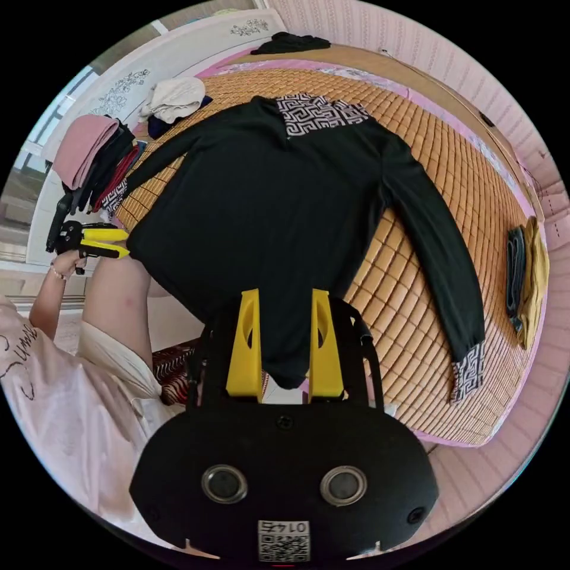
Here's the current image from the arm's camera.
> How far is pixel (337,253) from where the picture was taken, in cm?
approx. 23.4 centimeters
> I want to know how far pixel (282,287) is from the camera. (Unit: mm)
approx. 244 millimeters
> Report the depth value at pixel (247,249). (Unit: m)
approx. 0.253 meters
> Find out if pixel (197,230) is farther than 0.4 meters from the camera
no
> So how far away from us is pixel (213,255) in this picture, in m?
approx. 0.261 meters
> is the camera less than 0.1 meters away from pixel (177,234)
no
